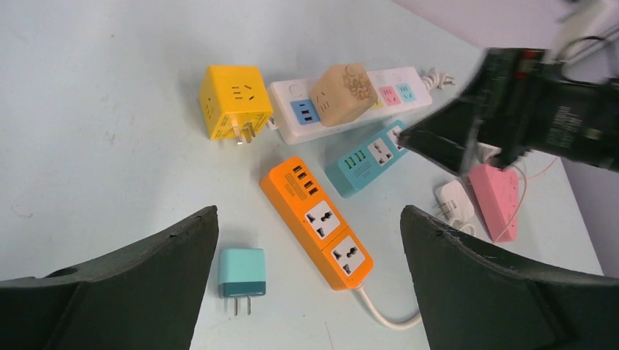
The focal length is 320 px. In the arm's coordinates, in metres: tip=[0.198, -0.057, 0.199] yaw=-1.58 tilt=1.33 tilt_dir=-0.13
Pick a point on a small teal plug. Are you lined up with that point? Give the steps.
Small teal plug: pixel (241, 262)
Going straight down, the gripper lands at: (225, 266)
Offset right in the image ≈ 0.015 m
Offset up in the image ≈ 0.004 m
Image right, in the arm's axes = (cos(yaw), sin(yaw)) = (cos(-1.58), sin(-1.58)) = (-0.009, -1.000)
Image up, in the arm's axes = (-sin(yaw), cos(yaw)) = (1.000, -0.009)
Move = offset right × image right + offset up × image up = 0.015 × (-0.009, -1.000) + 0.004 × (1.000, -0.009) = (0.004, -0.015) m
Target = tip + move = (0.198, -0.057) + (0.004, -0.015) = (0.202, -0.072) m
Length of the move = √(0.004² + (-0.015)²) = 0.016 m
Lined up (within 0.02 m)? 0.016 < 0.02, so yes
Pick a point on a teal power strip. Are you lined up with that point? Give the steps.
Teal power strip: pixel (358, 168)
Going straight down, the gripper lands at: (225, 266)
Offset right in the image ≈ 0.154 m
Offset up in the image ≈ 0.132 m
Image right, in the arm's axes = (cos(yaw), sin(yaw)) = (cos(-1.58), sin(-1.58)) = (-0.009, -1.000)
Image up, in the arm's axes = (-sin(yaw), cos(yaw)) = (1.000, -0.009)
Move = offset right × image right + offset up × image up = 0.154 × (-0.009, -1.000) + 0.132 × (1.000, -0.009) = (0.131, -0.155) m
Target = tip + move = (0.198, -0.057) + (0.131, -0.155) = (0.329, -0.212) m
Length of the move = √(0.131² + (-0.155)²) = 0.203 m
Lined up (within 0.02 m)? 0.203 ≥ 0.02, so no
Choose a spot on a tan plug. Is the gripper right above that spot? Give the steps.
Tan plug: pixel (342, 92)
Going straight down, the gripper lands at: (225, 266)
Offset right in the image ≈ 0.097 m
Offset up in the image ≈ 0.190 m
Image right, in the arm's axes = (cos(yaw), sin(yaw)) = (cos(-1.58), sin(-1.58)) = (-0.009, -1.000)
Image up, in the arm's axes = (-sin(yaw), cos(yaw)) = (1.000, -0.009)
Move = offset right × image right + offset up × image up = 0.097 × (-0.009, -1.000) + 0.190 × (1.000, -0.009) = (0.189, -0.099) m
Target = tip + move = (0.198, -0.057) + (0.189, -0.099) = (0.387, -0.156) m
Length of the move = √(0.189² + (-0.099)²) = 0.213 m
Lined up (within 0.02 m)? 0.213 ≥ 0.02, so no
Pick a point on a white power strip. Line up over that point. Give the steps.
White power strip: pixel (403, 92)
Going straight down, the gripper lands at: (225, 266)
Offset right in the image ≈ 0.254 m
Offset up in the image ≈ 0.290 m
Image right, in the arm's axes = (cos(yaw), sin(yaw)) = (cos(-1.58), sin(-1.58)) = (-0.009, -1.000)
Image up, in the arm's axes = (-sin(yaw), cos(yaw)) = (1.000, -0.009)
Move = offset right × image right + offset up × image up = 0.254 × (-0.009, -1.000) + 0.290 × (1.000, -0.009) = (0.288, -0.257) m
Target = tip + move = (0.198, -0.057) + (0.288, -0.257) = (0.486, -0.314) m
Length of the move = √(0.288² + (-0.257)²) = 0.386 m
Lined up already (within 0.02 m)? 0.386 ≥ 0.02, so no
